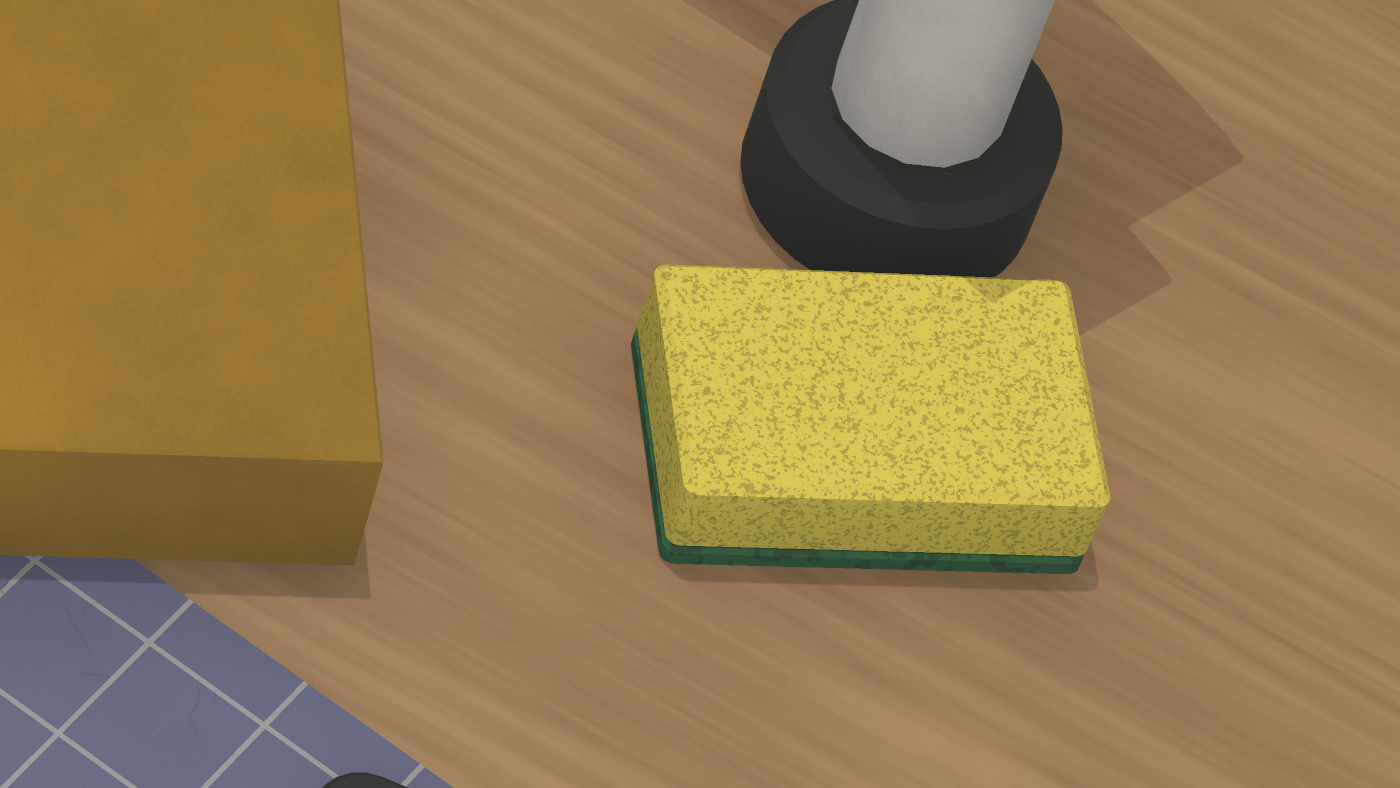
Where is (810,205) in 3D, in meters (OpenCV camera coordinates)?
(0.025, -0.043, 1.257)

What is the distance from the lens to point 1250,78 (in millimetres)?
1342

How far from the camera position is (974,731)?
47.54 inches

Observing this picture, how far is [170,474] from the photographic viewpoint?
116.0 cm

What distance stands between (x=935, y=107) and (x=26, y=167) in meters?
0.20

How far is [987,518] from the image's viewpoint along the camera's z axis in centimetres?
121.6

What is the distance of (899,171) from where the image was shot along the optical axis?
125.3cm

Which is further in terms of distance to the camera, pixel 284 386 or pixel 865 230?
pixel 865 230

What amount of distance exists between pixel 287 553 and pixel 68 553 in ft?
0.15

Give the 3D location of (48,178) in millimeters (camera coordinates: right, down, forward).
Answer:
(-140, -46, 1190)

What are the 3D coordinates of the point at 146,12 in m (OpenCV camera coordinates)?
(-0.122, -0.084, 1.224)

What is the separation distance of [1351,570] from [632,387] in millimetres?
169

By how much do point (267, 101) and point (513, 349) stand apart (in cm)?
8.1

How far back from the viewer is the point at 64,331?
1166 mm

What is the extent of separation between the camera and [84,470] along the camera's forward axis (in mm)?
1155

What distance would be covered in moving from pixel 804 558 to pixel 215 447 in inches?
5.59

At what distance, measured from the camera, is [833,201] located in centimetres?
125.2

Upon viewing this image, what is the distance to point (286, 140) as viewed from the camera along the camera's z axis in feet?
3.97

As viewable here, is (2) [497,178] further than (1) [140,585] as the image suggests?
Yes

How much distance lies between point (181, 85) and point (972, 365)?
0.19 metres
